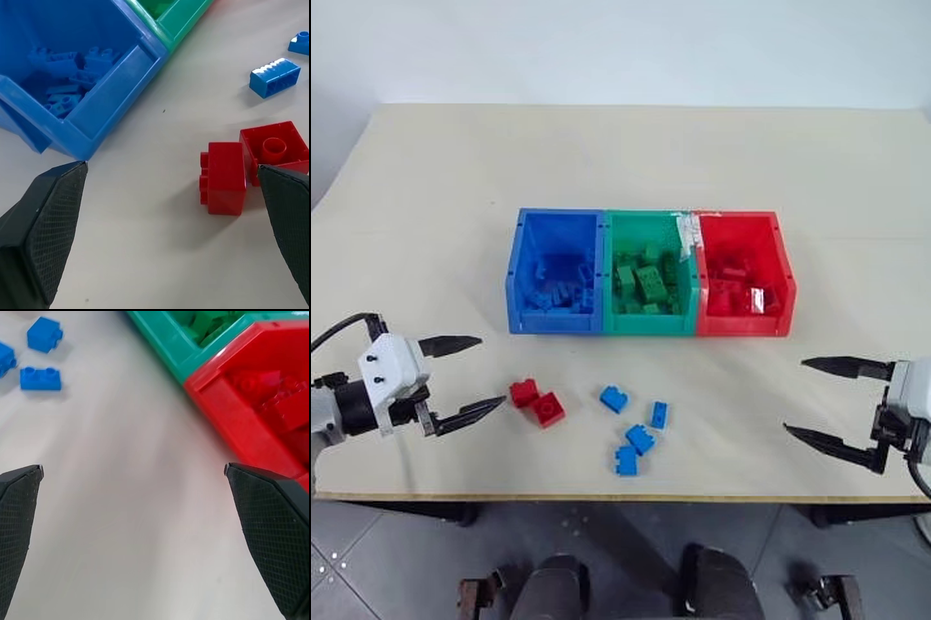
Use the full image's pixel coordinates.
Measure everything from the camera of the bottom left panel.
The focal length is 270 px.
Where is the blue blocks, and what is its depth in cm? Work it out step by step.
Position in the image: (41, 379)
Edges: (19, 378), (60, 379)
Apparent span = √((60 - 19)² + (379 - 378)²) = 41 px
Real span ≈ 3.1 cm
Depth = focal length × real span / apparent span = 270 × 3.1 / 41 = 20.4 cm
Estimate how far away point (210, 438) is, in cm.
22.5
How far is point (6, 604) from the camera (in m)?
0.070
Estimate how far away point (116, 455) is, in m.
0.198
